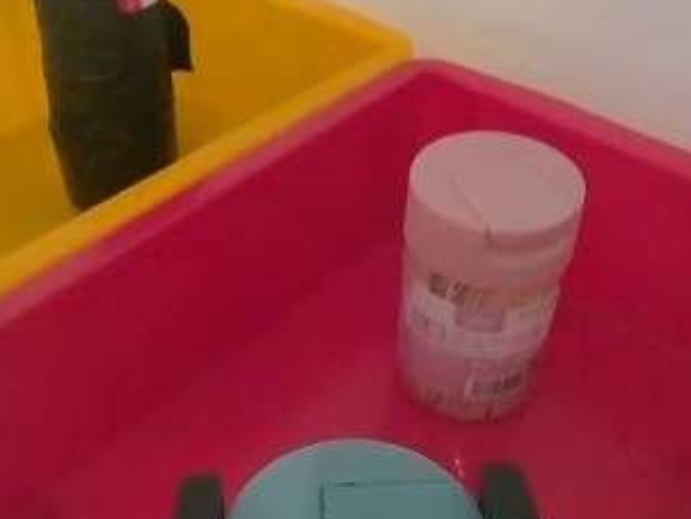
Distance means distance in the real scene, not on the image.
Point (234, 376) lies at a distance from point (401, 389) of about 6 centimeters.
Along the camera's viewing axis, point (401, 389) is 30 centimeters out.
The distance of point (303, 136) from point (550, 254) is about 9 centimeters.
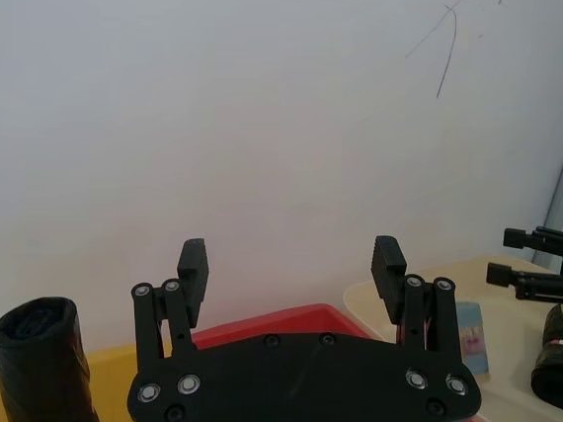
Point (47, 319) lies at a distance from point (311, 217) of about 31 centimeters.
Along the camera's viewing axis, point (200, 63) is 35 centimeters out.
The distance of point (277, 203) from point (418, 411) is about 34 centimeters.
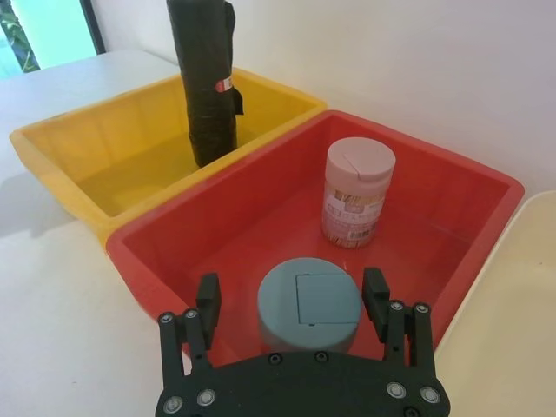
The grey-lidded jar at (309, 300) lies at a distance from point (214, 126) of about 22 centimeters.
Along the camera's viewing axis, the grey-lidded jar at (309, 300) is 16 centimeters out.
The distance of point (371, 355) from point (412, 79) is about 25 centimeters.
